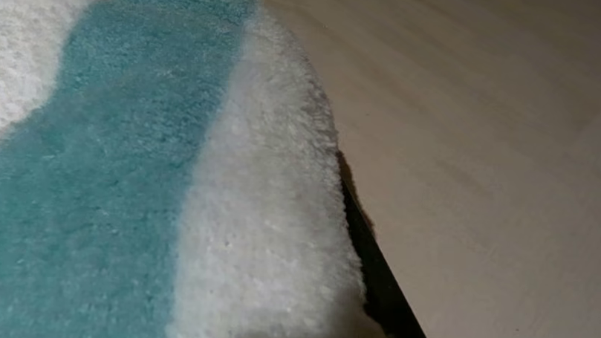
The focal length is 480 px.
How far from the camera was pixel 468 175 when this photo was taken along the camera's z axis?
0.604 ft

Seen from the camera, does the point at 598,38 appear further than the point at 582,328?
Yes

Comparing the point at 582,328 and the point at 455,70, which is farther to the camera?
the point at 455,70

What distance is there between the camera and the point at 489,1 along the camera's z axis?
233 mm

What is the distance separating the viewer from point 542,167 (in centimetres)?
18.5

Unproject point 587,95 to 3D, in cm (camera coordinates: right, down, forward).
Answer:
(11.0, -2.8, 20.1)

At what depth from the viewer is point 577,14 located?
8.88 inches

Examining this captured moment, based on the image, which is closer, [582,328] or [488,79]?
[582,328]

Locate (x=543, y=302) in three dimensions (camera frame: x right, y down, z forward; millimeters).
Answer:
(75, 42, 158)

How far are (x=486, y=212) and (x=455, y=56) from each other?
74 millimetres

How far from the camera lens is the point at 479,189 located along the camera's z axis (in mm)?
181

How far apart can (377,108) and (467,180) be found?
4.6 cm

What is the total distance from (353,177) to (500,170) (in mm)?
52

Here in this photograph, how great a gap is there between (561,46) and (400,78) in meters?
0.068

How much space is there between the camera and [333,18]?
233mm

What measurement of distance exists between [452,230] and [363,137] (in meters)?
0.049

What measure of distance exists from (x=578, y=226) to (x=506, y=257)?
27 mm

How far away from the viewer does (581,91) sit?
7.98 inches

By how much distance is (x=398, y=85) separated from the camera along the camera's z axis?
0.209m

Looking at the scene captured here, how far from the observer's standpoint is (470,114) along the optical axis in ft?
0.654

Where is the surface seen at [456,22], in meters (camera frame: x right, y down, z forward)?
(0.069, -0.066, 0.227)
